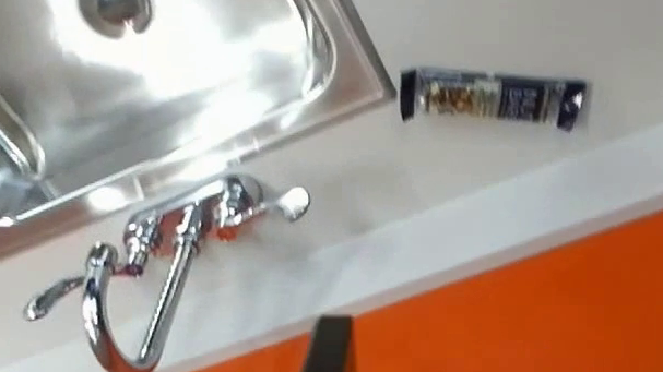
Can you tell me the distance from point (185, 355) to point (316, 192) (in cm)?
21.6

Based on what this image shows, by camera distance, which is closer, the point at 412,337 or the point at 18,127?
the point at 412,337

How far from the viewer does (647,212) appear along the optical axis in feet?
2.29

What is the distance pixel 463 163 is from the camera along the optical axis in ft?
2.60

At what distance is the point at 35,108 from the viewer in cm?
91.3

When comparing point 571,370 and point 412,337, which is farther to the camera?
point 412,337

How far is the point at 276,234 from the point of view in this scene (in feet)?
2.80

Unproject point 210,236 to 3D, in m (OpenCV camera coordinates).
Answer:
(-0.125, 0.054, 0.857)

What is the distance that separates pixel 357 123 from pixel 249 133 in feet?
0.34

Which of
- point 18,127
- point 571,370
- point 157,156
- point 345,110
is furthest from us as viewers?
point 18,127

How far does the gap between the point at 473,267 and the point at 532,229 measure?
0.07 metres

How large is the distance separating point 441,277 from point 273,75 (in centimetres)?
26.2

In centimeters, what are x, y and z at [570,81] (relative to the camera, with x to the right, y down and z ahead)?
(22.1, -9.7, 73.4)

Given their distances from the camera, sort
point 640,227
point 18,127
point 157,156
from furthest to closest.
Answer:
point 18,127
point 157,156
point 640,227

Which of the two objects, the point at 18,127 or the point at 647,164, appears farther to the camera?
the point at 18,127

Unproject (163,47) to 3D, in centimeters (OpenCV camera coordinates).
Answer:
(-16.8, -13.9, 85.7)

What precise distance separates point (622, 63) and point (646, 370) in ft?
0.95

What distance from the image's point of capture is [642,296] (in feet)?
2.08

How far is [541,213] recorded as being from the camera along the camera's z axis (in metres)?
0.74

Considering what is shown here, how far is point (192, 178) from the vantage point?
82.4 centimetres

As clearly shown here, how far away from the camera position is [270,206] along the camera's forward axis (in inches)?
30.87

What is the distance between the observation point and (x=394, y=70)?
0.74m

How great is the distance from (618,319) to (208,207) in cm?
40.9
